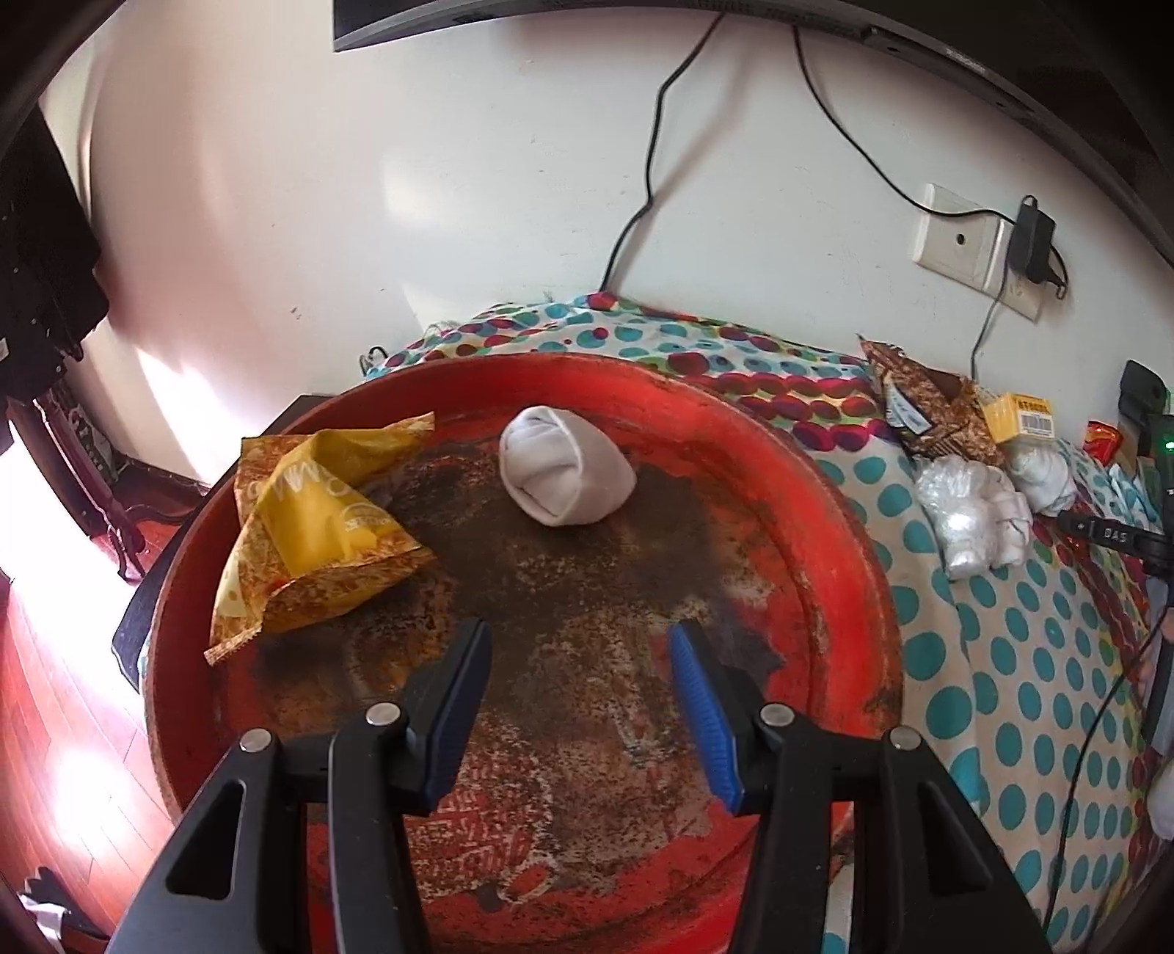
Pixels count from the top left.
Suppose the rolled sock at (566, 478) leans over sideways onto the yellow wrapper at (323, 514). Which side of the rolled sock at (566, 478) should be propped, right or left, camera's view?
left

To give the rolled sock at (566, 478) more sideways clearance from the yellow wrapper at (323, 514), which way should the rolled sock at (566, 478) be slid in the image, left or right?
right

